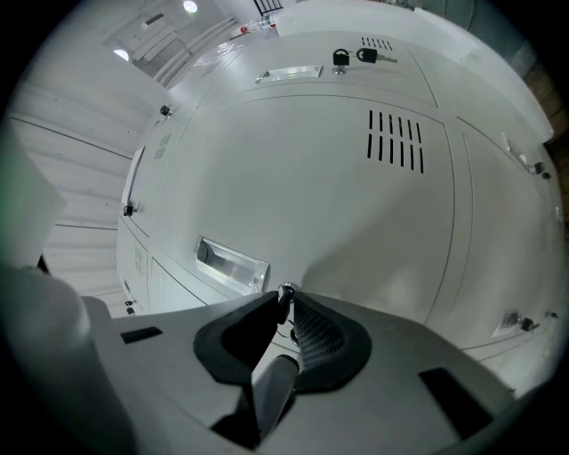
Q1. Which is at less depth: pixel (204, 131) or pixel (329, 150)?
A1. pixel (329, 150)

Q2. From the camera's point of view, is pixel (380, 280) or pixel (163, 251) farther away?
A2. pixel (163, 251)

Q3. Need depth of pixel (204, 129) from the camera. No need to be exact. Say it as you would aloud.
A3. seventeen centimetres

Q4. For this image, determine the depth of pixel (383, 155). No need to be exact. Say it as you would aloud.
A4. ten centimetres

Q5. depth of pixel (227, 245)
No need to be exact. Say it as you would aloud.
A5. fourteen centimetres

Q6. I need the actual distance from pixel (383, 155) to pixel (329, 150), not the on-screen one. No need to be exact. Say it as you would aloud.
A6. five centimetres

